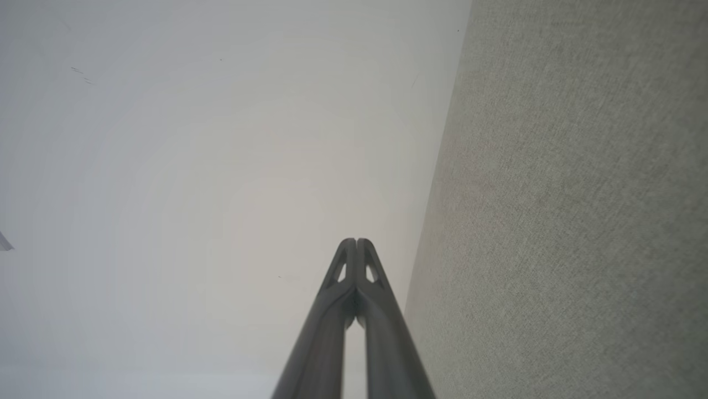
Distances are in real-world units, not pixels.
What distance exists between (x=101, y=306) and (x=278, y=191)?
1.723 ft

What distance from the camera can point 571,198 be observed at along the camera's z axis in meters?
0.15

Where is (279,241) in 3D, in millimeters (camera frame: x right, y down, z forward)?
(-161, 94, 603)

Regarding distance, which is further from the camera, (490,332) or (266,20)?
(266,20)

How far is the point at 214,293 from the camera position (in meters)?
0.64

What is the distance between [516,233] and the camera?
194mm

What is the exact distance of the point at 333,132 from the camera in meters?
0.52

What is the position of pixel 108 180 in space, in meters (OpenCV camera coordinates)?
(-0.463, -0.034, 0.504)

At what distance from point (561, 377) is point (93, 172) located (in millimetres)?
712

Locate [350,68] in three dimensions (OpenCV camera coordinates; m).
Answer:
(-0.003, -0.228, 0.476)

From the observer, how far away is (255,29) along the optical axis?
433 millimetres

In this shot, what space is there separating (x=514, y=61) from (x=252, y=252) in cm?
57.8

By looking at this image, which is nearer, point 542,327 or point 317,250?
point 542,327

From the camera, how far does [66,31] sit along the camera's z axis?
400 millimetres

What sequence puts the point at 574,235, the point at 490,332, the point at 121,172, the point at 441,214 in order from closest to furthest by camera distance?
the point at 574,235, the point at 490,332, the point at 441,214, the point at 121,172

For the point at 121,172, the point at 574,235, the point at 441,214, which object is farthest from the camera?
the point at 121,172

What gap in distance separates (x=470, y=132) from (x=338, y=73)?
0.950 ft

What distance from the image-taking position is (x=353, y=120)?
0.51m

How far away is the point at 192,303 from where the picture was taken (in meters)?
0.65

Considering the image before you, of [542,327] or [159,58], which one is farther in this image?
[159,58]

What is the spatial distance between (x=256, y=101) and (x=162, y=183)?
0.25 meters

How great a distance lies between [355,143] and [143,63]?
37.5 cm

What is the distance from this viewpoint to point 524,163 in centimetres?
18.7
